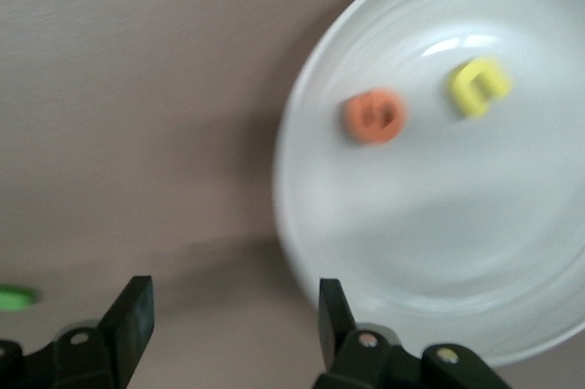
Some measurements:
The gap between the jaw tips and the beige plate at <437, 241> is about 4.5 inches.
